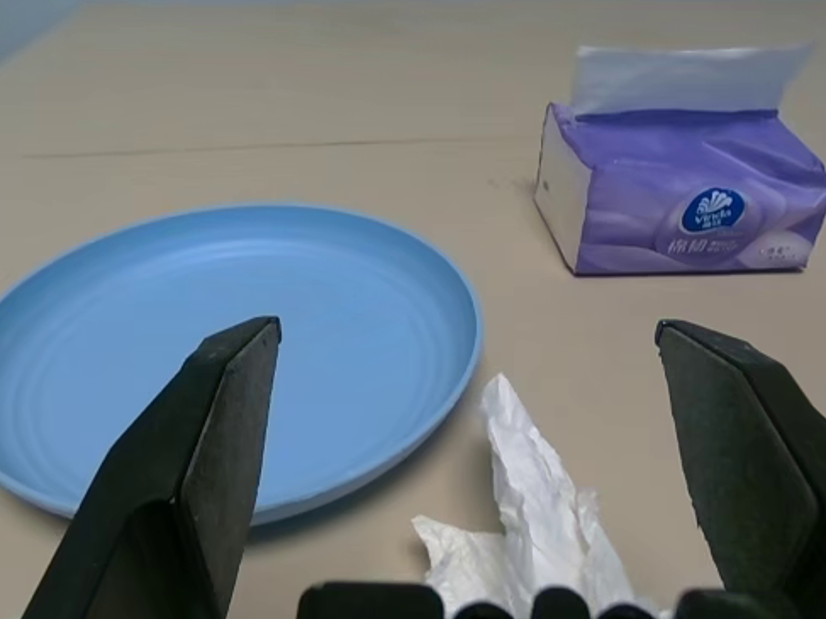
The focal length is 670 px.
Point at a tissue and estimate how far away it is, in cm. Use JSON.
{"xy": [553, 541], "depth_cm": 15.8}
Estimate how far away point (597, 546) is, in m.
0.166
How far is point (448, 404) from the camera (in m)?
0.215
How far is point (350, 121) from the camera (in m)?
0.525
